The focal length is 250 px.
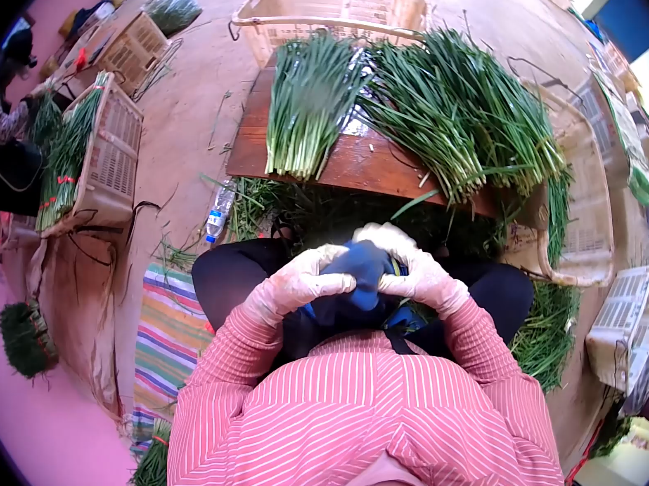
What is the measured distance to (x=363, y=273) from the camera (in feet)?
0.97

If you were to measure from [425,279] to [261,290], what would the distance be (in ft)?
0.69

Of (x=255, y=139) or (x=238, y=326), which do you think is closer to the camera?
(x=238, y=326)

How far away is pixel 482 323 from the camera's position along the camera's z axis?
290 millimetres

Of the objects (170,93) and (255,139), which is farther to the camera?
(170,93)

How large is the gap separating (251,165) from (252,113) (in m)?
0.15

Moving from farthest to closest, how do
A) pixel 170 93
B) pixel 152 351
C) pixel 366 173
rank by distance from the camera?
pixel 170 93 > pixel 152 351 > pixel 366 173

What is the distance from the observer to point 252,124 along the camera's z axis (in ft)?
1.73

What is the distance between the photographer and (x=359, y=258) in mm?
294

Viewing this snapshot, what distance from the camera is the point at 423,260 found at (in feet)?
1.07

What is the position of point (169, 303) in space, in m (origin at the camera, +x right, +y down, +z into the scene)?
(-0.598, 0.229, 0.822)

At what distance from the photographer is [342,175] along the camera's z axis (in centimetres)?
49.6

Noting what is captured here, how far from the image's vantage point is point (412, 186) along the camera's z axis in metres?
0.48

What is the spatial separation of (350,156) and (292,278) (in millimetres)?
316

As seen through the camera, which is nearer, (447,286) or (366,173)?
(447,286)

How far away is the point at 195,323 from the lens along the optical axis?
835 mm

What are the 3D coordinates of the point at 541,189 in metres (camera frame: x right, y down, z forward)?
(0.522, -0.133, 0.436)

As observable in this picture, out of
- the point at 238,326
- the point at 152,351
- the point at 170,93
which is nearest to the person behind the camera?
the point at 238,326

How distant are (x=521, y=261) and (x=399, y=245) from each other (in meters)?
0.50

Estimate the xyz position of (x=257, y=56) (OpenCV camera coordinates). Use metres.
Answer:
(-0.273, -0.734, 0.772)

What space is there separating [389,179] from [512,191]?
0.29 metres

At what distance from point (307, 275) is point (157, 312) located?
88.3 centimetres

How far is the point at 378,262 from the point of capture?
0.30 meters
